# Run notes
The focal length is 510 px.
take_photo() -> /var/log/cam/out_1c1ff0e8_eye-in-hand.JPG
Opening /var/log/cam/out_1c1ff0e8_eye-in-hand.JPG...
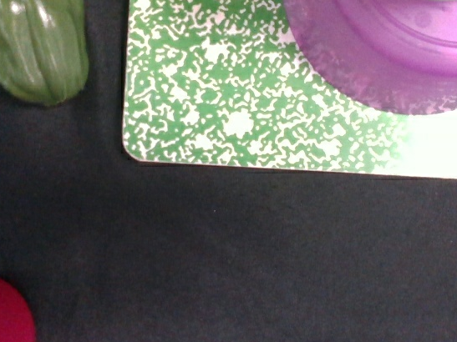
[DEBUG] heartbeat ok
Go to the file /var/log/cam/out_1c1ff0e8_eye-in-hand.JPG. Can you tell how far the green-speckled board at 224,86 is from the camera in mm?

222 mm

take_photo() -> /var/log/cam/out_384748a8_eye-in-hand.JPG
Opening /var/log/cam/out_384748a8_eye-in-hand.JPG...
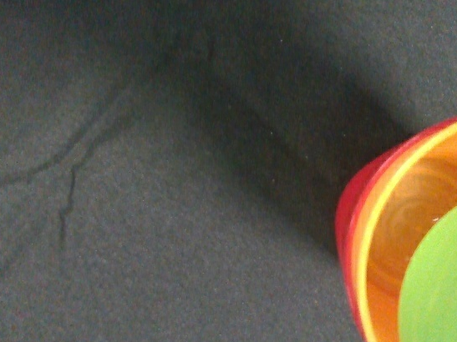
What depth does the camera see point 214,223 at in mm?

214 mm

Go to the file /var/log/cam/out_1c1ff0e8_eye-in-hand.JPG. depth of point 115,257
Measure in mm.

233 mm

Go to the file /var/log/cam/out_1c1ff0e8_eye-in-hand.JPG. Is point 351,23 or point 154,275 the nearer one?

point 351,23

